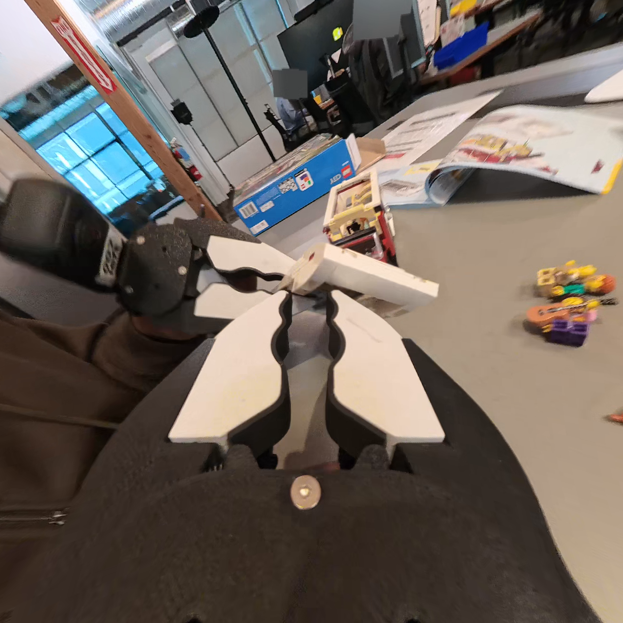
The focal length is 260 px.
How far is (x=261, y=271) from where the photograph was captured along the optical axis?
20.2 centimetres

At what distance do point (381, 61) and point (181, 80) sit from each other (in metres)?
5.059

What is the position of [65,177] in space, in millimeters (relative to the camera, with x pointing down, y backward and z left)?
(-2070, -4022, 3782)

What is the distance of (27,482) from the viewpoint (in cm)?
19.5

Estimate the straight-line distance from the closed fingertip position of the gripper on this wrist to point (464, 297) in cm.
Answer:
15.0

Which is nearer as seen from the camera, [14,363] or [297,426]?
[297,426]

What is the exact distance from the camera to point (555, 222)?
230mm

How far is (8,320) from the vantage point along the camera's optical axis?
0.284 m

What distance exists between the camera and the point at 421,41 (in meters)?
1.549

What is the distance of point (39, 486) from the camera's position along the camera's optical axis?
7.75 inches

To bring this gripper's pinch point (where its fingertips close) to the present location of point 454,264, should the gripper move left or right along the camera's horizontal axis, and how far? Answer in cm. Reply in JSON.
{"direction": "right", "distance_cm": 13.9}

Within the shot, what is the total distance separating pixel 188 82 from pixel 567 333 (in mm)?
6961

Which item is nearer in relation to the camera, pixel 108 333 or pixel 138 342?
pixel 138 342

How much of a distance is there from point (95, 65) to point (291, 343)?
3.125 metres

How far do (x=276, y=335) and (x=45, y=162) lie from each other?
4.690 metres

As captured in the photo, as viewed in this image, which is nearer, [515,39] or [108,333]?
[108,333]

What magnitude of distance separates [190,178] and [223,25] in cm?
463.4

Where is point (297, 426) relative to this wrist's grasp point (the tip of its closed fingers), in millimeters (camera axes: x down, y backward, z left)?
(100, -64, 11)

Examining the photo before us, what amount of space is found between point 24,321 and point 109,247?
26.2 cm

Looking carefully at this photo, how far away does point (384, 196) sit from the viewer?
414 mm

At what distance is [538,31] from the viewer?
3.672 m

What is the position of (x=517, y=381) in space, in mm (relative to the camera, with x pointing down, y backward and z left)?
(43, -160, -127)

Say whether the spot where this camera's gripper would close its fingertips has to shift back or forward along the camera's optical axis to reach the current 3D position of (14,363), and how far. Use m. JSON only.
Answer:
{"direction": "forward", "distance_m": 0.103}

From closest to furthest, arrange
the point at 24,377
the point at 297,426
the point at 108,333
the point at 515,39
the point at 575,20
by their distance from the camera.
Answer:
the point at 297,426 → the point at 24,377 → the point at 108,333 → the point at 515,39 → the point at 575,20

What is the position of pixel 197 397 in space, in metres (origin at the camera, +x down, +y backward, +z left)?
(0.024, -0.073, 0.032)

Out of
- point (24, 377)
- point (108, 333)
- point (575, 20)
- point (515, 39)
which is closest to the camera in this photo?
point (24, 377)

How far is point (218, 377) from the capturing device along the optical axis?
0.260ft
